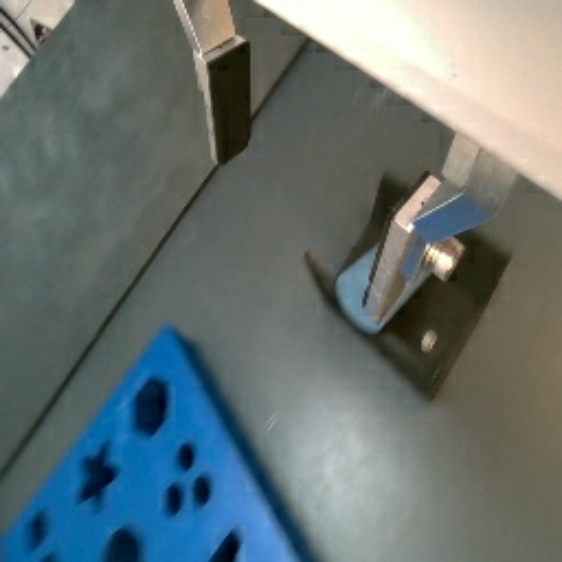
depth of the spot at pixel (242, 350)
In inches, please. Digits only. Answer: 14.2
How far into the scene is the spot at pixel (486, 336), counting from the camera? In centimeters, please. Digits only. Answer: 28.6
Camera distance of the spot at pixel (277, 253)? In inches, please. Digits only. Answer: 15.1
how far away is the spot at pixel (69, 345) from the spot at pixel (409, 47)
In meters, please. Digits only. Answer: 0.465
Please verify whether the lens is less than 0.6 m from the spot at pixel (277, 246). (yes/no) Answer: Yes
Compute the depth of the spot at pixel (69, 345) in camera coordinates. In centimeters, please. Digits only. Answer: 42.5
